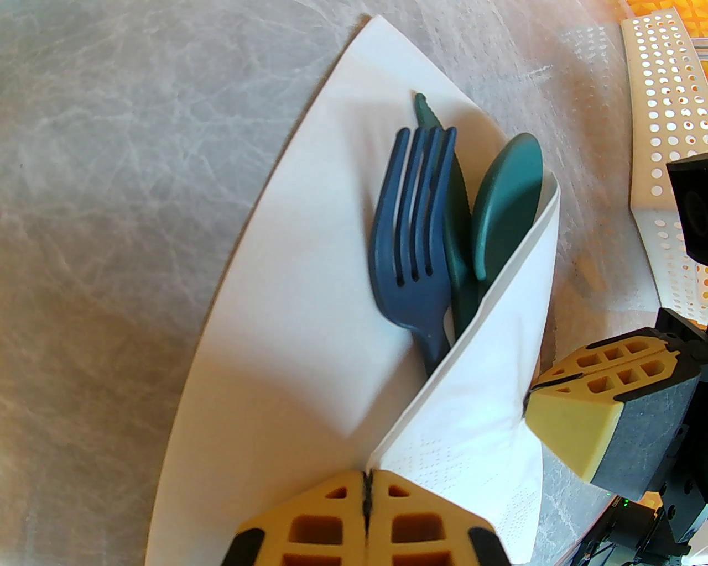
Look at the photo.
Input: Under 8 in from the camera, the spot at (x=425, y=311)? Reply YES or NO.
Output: YES
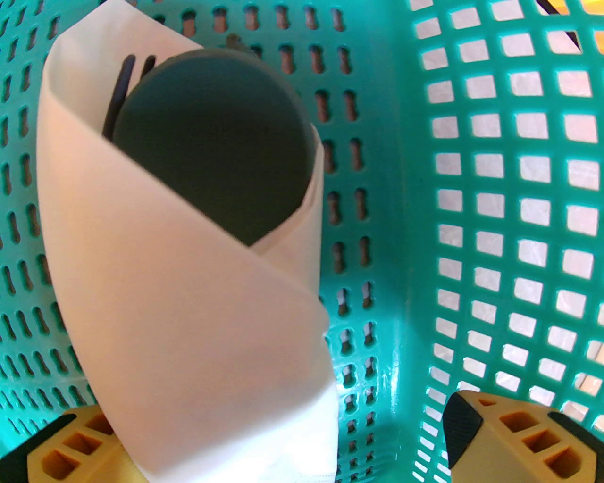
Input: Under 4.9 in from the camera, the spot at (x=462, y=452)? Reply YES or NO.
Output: YES
